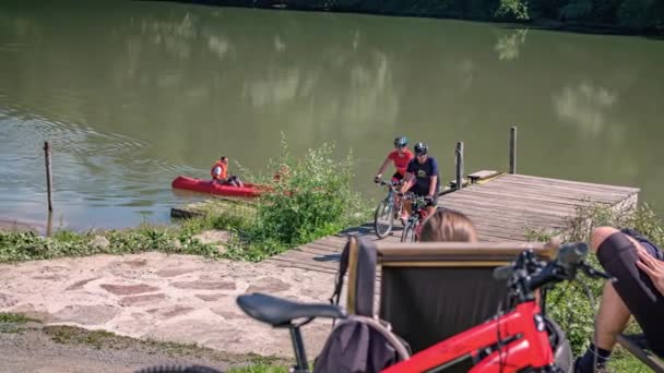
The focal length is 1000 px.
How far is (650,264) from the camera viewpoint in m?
4.28

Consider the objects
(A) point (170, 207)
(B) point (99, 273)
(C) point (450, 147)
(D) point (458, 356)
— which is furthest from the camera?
(C) point (450, 147)

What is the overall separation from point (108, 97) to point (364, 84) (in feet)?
32.0

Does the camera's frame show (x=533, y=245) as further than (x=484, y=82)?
No

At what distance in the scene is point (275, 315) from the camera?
3.18 m

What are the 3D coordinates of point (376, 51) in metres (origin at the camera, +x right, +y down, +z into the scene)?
(1.97, -6.01, 44.62)

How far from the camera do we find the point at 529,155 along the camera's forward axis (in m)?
25.5

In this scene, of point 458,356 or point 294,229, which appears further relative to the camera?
point 294,229

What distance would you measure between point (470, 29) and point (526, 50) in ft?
26.5

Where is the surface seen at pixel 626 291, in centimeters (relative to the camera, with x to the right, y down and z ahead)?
(127, 46, 432)

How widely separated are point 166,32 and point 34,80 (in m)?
15.3

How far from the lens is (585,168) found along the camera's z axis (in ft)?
80.9

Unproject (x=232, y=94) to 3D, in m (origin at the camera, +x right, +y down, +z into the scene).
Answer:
(-3.28, -3.03, 32.84)

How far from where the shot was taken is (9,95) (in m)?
30.4

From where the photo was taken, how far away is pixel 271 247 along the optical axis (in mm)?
11391

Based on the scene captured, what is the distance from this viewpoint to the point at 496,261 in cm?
347

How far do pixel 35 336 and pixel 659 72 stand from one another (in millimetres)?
37076

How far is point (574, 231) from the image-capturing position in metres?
9.88

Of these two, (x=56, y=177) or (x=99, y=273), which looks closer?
(x=99, y=273)

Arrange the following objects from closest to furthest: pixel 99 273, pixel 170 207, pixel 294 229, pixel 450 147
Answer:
pixel 99 273 < pixel 294 229 < pixel 170 207 < pixel 450 147

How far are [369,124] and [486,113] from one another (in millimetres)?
4427

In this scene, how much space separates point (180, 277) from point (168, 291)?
0.57 metres

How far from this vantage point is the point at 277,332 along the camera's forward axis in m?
7.00
